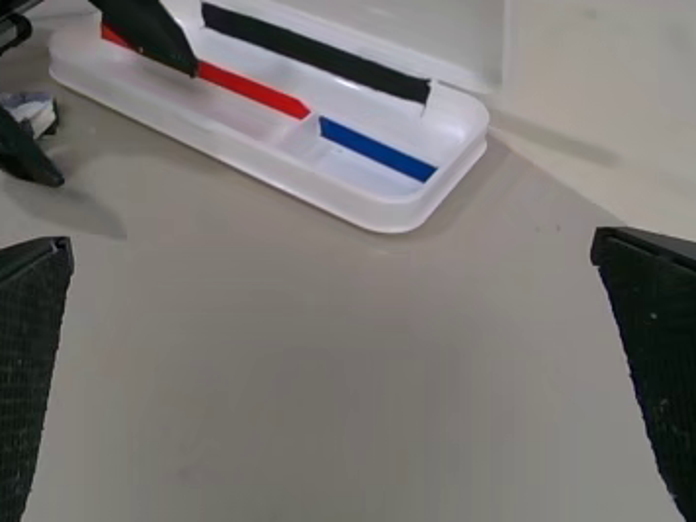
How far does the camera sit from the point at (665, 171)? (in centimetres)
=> Approx. 31.0 cm.
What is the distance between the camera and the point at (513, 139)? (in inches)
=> Approx. 12.3 in.
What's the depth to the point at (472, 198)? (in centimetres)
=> Approx. 28.7 cm.
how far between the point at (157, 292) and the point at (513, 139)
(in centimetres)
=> Approx. 15.6 cm.
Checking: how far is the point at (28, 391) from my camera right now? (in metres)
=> Approx. 0.084 m.
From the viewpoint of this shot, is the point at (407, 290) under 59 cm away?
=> Yep.
